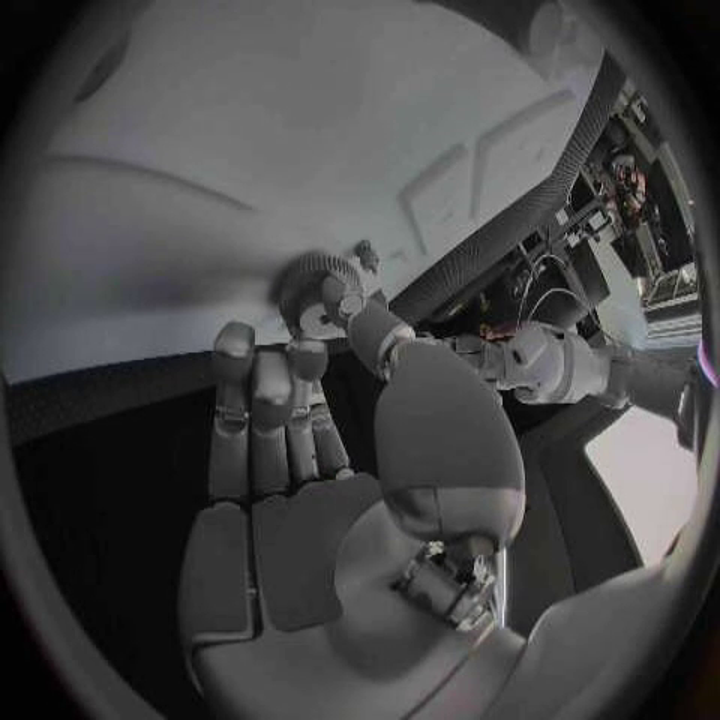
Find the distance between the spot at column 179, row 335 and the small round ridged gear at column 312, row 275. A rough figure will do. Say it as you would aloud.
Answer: Four inches.
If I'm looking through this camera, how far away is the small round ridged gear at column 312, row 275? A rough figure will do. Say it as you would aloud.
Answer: Five inches.
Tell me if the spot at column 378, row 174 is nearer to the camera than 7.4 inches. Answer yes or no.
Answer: Yes.
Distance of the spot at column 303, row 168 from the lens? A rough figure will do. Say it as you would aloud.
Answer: Two inches.
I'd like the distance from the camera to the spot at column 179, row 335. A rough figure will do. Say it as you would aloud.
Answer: Four inches.
